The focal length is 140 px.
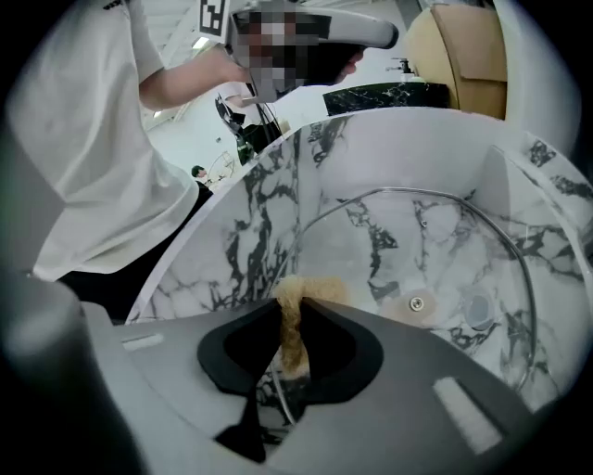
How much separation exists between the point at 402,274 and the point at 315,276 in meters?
0.13

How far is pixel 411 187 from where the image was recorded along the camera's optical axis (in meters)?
0.21

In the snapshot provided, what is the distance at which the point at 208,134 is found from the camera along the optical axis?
111.34 inches

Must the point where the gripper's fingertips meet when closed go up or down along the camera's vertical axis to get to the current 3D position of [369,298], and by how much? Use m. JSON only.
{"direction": "down", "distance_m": 0.033}

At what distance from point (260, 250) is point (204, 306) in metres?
0.07

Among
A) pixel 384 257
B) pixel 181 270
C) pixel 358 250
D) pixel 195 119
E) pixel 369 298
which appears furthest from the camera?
pixel 195 119

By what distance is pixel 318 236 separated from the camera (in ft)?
0.83

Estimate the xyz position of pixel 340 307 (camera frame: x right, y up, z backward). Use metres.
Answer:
(0.030, -0.051, -0.085)

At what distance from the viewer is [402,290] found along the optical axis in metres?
0.15

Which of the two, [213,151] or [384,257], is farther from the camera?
[213,151]

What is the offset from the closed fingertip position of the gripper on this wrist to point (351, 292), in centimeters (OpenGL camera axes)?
(8.2, -2.8, -6.6)

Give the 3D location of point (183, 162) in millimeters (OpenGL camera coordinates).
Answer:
(-3034, 1887, -2955)

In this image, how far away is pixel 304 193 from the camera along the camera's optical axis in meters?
0.22

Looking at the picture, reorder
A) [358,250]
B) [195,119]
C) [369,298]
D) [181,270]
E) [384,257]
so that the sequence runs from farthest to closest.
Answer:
[195,119], [358,250], [384,257], [369,298], [181,270]

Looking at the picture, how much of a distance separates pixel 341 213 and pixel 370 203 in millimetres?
64

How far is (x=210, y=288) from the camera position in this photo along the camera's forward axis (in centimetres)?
9.5

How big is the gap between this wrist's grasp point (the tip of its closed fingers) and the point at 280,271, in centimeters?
7.3

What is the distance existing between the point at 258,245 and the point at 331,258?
0.413ft

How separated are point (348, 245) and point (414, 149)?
0.19m

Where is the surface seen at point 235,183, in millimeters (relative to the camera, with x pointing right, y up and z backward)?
(-52, 42, -111)

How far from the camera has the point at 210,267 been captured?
0.313 feet

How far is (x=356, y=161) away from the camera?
0.726 ft

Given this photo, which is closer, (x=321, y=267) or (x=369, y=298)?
(x=369, y=298)

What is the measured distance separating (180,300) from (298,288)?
0.285ft

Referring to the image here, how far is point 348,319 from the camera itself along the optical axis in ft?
0.23

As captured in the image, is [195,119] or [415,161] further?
[195,119]

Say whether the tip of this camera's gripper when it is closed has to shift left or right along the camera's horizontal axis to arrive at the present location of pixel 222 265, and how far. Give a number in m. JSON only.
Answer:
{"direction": "left", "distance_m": 0.052}
